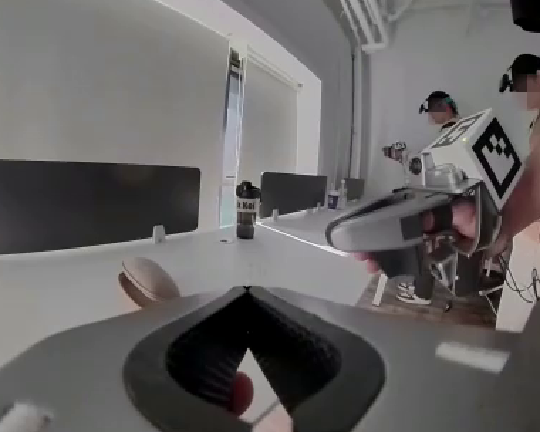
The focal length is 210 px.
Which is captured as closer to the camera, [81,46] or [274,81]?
[81,46]

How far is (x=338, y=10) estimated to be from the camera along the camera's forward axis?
169.9cm

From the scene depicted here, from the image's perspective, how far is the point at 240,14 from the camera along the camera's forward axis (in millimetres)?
759

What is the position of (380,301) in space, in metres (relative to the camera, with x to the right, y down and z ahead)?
(0.938, 0.747, 1.718)

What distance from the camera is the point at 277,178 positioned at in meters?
1.098

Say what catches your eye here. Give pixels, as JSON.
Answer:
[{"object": "glasses case", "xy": [145, 283]}]

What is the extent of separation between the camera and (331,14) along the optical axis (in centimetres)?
168.0

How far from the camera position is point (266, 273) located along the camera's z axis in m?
0.557

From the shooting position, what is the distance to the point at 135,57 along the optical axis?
0.588 metres

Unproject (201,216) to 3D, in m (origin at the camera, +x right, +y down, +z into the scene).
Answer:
(-0.335, 0.008, 1.015)

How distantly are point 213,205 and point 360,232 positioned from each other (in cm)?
96.7

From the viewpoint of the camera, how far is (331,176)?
1939mm

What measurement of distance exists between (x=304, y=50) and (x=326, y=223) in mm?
1252

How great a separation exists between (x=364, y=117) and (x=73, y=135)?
288.3cm

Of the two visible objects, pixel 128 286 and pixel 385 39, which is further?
pixel 385 39

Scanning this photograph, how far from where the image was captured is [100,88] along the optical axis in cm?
52.6

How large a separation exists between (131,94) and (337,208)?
149.6cm

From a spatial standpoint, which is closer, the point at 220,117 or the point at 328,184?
the point at 220,117
